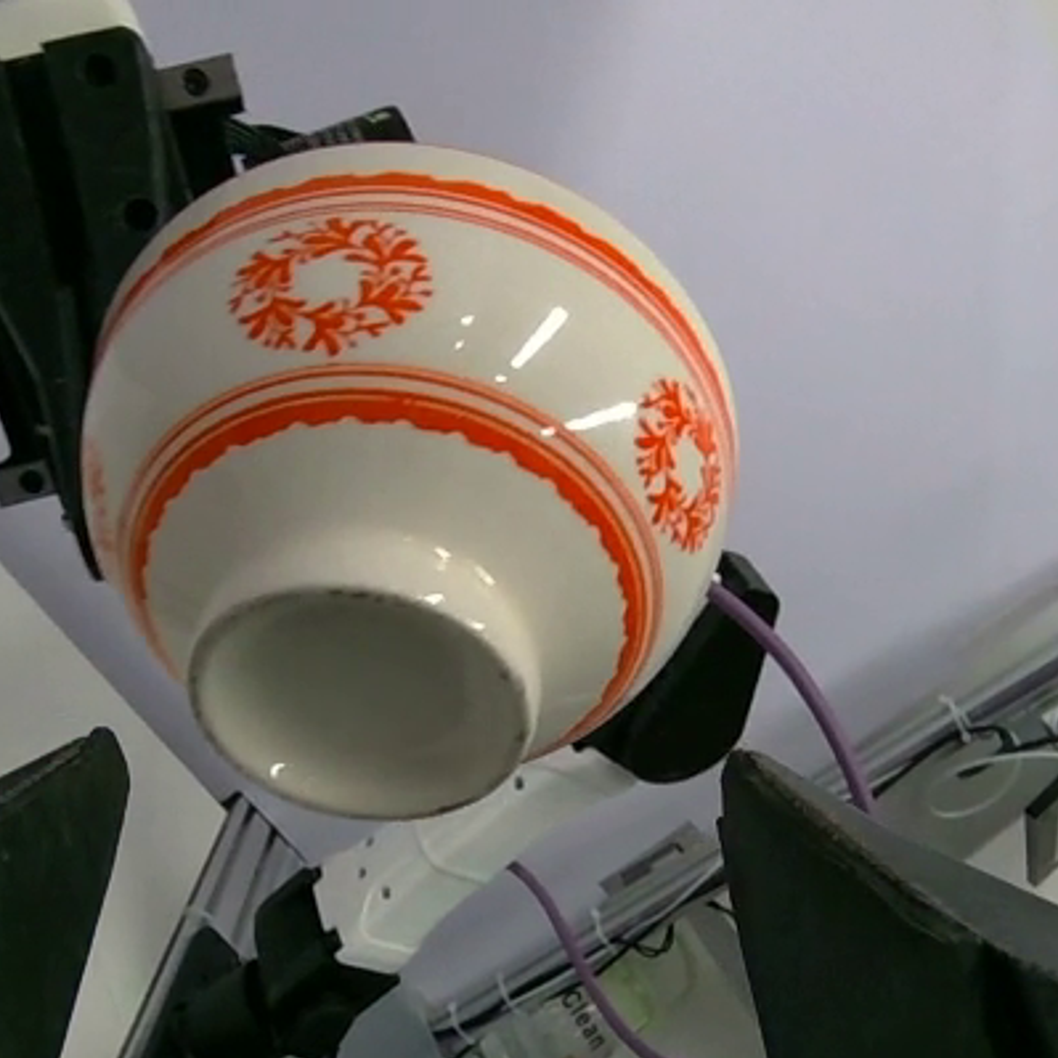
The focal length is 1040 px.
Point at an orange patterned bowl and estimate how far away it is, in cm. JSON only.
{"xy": [407, 452], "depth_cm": 13.5}
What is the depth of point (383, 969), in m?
0.587
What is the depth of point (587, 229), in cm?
15.1
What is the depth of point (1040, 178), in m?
0.784
